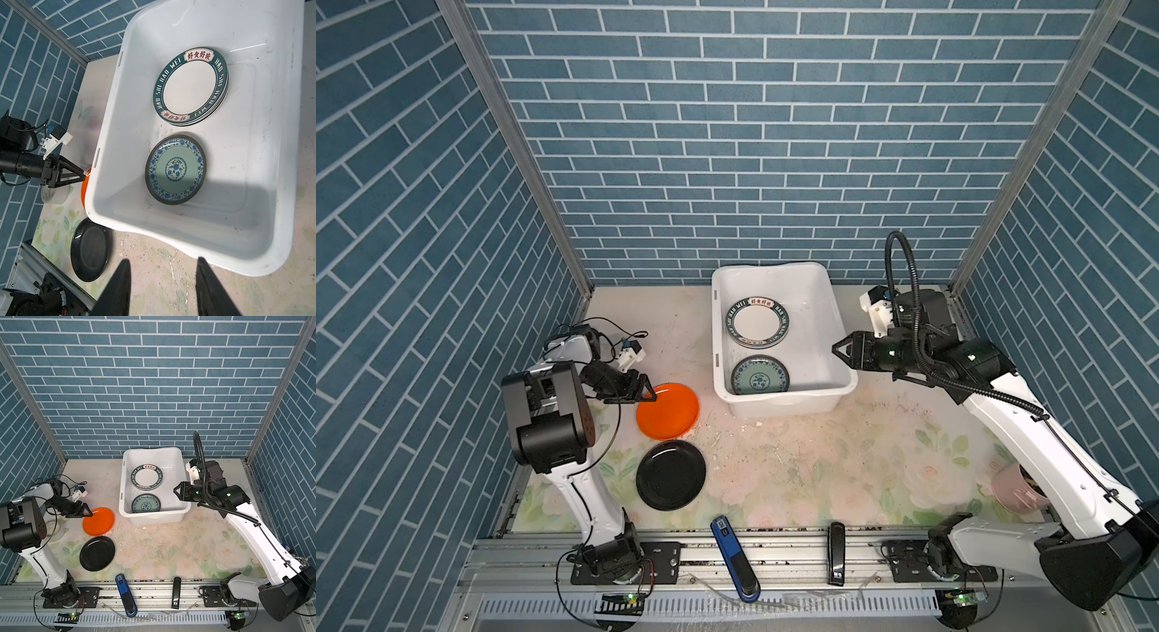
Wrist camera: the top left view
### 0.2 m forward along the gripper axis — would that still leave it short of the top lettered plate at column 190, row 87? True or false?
true

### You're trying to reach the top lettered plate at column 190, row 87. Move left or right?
Right, as far as I can tell.

